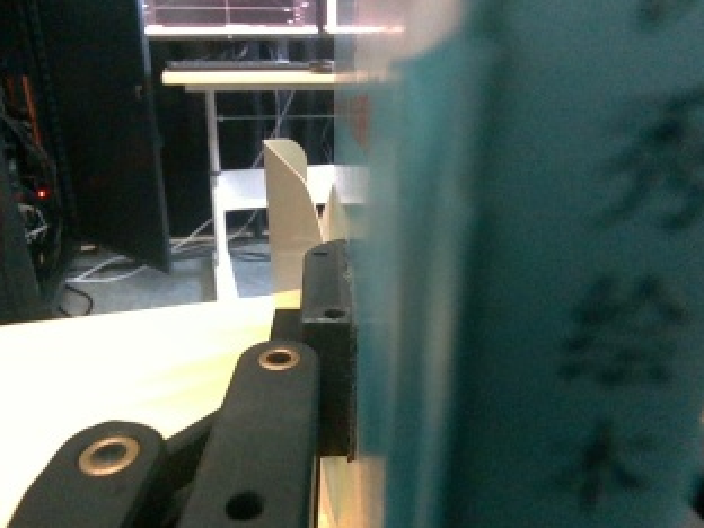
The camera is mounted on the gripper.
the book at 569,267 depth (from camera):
4.1 centimetres
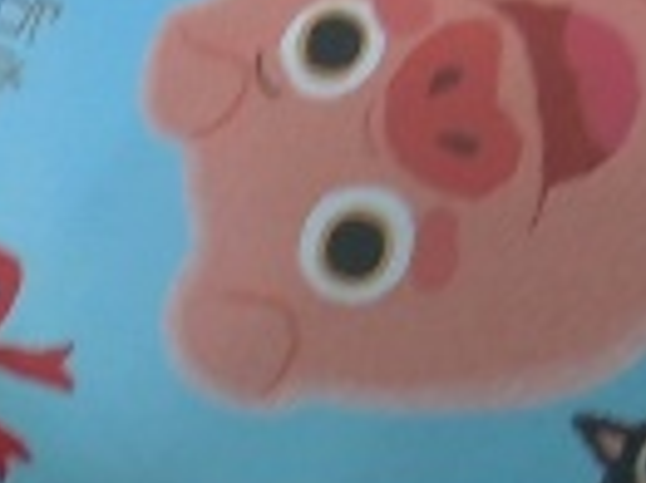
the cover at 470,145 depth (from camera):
7.8 centimetres
